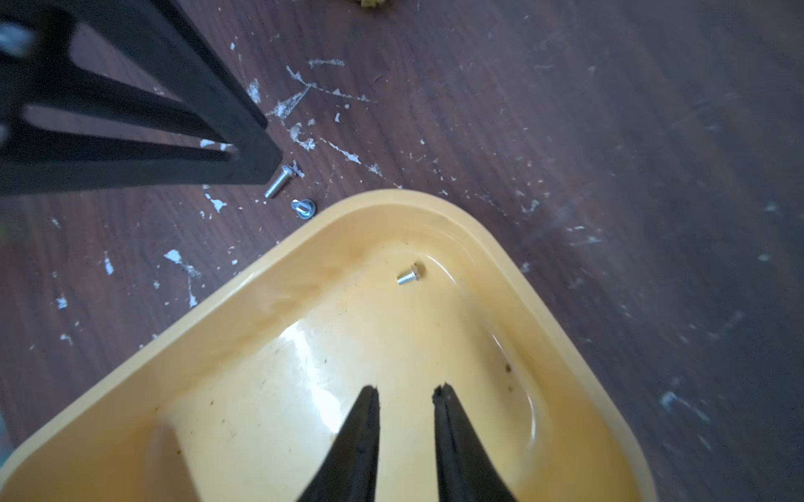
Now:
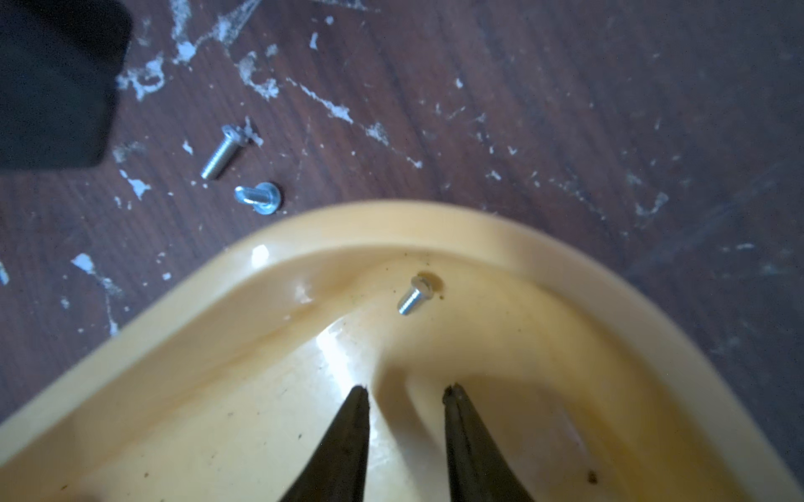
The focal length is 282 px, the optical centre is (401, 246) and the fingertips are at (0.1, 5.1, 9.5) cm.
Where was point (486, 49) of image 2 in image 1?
[437, 124]
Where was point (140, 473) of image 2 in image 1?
[207, 402]
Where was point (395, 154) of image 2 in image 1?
[386, 181]
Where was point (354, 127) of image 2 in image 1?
[361, 166]
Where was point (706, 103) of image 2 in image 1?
[552, 153]
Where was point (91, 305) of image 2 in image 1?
[176, 285]
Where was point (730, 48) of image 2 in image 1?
[561, 125]
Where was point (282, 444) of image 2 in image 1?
[313, 368]
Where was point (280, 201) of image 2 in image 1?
[315, 211]
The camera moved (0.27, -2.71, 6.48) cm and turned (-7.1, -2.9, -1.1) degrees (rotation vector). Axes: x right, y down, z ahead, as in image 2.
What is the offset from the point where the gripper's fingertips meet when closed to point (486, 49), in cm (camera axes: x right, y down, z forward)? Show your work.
Match in image 1: (437, 124)
Lens distortion: small
Without the rotation = (437, 124) rotated by (7.1, 2.9, 1.1) degrees = (457, 80)
Disparity in y = 80 - 49 = 31 px
Pixels from centre = 80 - 246 = -166 px
Depth = (focal length * move down - pixels from centre * move ahead) / disparity = (282 * (-2.71) - (-166) * 6.48) / 31 = (-764.22 - (-1075.68)) / 31 = 311.46 / 31 = 10.0 cm
Right of the camera ~ 3.0 cm
Down from the camera ~ -6.5 cm
From the fingertips = (right, down, depth) - fingertips = (3.0, -6.5, 10.0) - (0.1, 5.1, 9.5) = (2.9, -11.6, 0.5) cm
Between the fingers? no
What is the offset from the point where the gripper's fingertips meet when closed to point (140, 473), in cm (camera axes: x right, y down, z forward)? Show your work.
Match in image 1: (207, 402)
Lens distortion: small
Without the rotation = (207, 402) rotated by (7.1, 2.9, 1.1) degrees = (235, 352)
Disparity in y = 352 - 473 = -121 px
Pixels from centre = 352 - 246 = 106 px
Depth = (focal length * move down - pixels from centre * move ahead) / disparity = (282 * (-2.71) - 106 * 6.48) / (-121) = (-764.22 - 686.88) / (-121) = -1451.1 / (-121) = 12.0 cm
Right of the camera ~ -11.1 cm
Down from the camera ~ 9.0 cm
From the fingertips = (right, down, depth) - fingertips = (-11.1, 9.0, 12.0) - (0.1, 5.1, 9.5) = (-11.2, 3.9, 2.5) cm
Between the fingers? no
